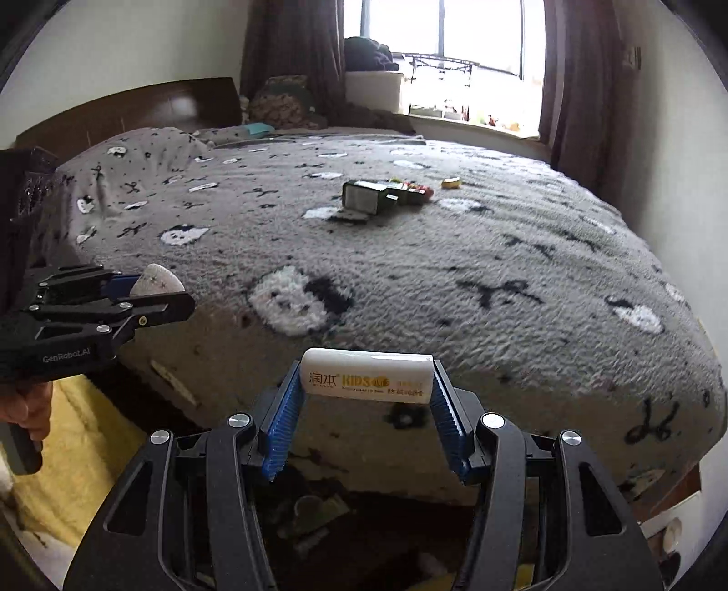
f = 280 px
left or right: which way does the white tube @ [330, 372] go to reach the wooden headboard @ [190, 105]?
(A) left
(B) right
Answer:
A
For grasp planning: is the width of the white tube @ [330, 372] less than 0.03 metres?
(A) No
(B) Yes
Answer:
B
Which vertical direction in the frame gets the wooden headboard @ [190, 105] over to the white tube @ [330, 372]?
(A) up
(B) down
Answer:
B
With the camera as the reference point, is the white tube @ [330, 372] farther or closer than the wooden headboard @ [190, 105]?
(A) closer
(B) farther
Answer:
A
